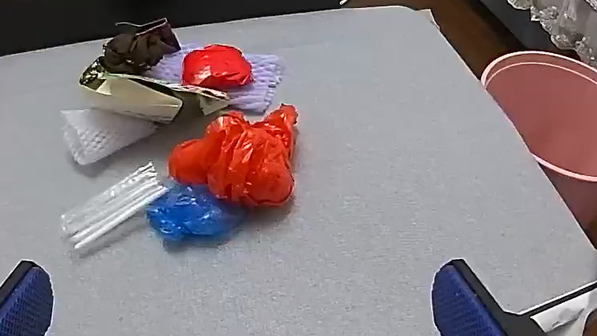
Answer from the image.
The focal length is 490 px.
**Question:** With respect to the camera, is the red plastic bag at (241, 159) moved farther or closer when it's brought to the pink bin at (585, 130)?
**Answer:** Farther

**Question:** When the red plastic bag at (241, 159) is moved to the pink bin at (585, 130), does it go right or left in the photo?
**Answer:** Right

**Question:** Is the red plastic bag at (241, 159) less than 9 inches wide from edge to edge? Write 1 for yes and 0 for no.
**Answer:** 1

